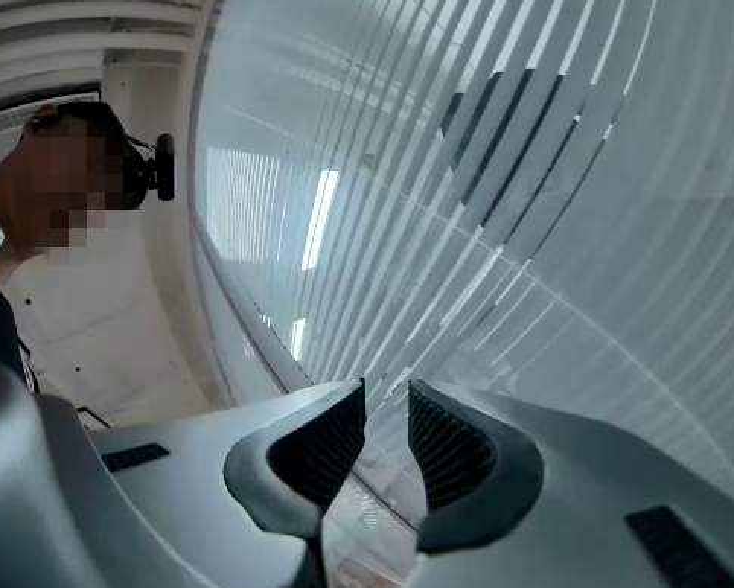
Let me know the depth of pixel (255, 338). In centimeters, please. Approx. 58.5 cm.
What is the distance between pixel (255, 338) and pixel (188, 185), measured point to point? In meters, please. Approx. 0.742 m.
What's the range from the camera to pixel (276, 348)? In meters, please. Approx. 0.534 m.
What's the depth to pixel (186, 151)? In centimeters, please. Approx. 68.8 cm.
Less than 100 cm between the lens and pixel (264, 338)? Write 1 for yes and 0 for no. 1
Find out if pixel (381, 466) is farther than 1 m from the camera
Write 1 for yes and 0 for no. 0
